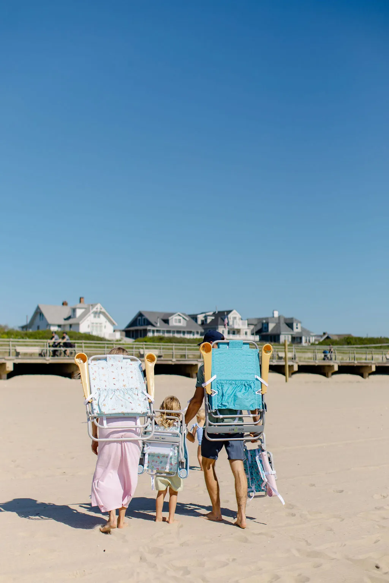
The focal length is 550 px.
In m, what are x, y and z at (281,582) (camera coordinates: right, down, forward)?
(0.62, 2.07, 3.88)

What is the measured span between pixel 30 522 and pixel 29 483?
185 centimetres

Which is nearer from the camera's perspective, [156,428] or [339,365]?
[156,428]

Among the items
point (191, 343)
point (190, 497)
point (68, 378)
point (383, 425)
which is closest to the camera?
point (190, 497)

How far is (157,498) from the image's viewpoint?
5117 mm

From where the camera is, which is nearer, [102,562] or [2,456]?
[102,562]

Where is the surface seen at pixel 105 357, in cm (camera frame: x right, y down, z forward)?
(-84, 62, 514)

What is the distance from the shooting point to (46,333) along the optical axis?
189 ft

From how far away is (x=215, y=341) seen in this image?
4.94m

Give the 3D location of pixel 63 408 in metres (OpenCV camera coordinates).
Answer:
(-3.58, 3.20, 14.92)

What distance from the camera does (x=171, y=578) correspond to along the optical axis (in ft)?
12.7

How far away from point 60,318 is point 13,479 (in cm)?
7287

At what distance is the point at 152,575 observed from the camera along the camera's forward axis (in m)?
3.91

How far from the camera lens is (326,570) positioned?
4.12 m

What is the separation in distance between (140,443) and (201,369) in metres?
0.86

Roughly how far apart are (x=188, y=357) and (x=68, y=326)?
49.1 meters

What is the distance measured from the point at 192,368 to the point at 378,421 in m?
14.8

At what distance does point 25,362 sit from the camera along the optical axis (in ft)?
77.3

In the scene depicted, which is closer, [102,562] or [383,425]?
[102,562]

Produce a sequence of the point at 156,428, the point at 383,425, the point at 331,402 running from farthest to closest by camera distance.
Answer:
the point at 331,402 → the point at 383,425 → the point at 156,428

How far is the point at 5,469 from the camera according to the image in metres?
7.43

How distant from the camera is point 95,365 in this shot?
15.7ft

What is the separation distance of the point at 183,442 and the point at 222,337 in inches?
41.3
